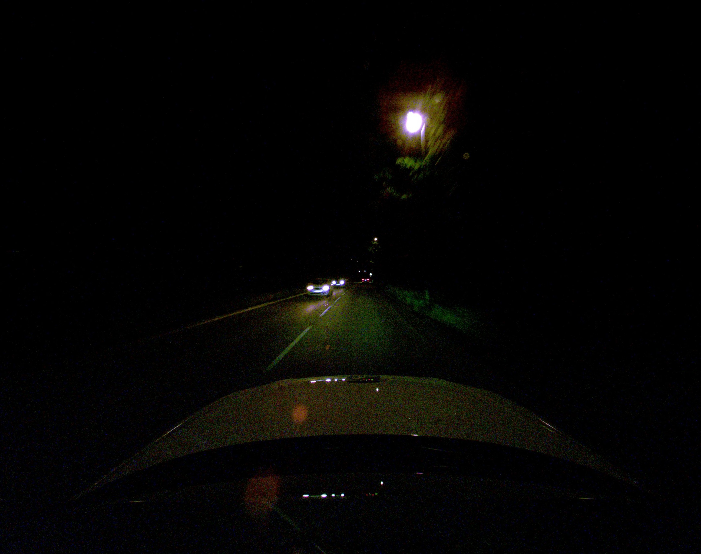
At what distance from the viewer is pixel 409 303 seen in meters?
12.4

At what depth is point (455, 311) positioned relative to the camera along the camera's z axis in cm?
746

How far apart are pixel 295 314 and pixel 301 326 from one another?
274 centimetres

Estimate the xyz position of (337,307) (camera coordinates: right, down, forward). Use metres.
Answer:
(-0.87, 1.60, 13.09)

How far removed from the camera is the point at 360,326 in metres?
8.08

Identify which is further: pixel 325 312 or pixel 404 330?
pixel 325 312

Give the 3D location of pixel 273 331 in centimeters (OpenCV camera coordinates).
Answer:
(-235, 160, 755)

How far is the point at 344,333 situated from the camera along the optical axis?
715cm

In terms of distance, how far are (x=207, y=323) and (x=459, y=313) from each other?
8216mm

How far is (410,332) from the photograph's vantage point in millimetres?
7199

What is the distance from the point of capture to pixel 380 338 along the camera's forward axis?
21.3ft

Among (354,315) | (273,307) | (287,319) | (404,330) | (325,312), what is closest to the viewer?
(404,330)

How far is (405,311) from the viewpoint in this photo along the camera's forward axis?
1145 cm

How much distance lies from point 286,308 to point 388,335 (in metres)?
7.65

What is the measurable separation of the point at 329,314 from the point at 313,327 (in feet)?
8.95

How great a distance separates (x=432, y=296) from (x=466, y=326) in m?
6.96

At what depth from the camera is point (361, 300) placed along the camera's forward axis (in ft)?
56.7

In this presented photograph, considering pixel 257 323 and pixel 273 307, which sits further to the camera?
pixel 273 307

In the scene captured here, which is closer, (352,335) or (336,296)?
(352,335)

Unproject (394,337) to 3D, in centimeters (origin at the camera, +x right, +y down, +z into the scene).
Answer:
(97, 154, 656)

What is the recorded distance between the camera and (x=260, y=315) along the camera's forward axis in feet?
35.2

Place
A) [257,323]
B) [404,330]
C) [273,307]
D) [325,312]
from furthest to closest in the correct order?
[273,307], [325,312], [257,323], [404,330]

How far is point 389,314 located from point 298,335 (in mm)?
4798
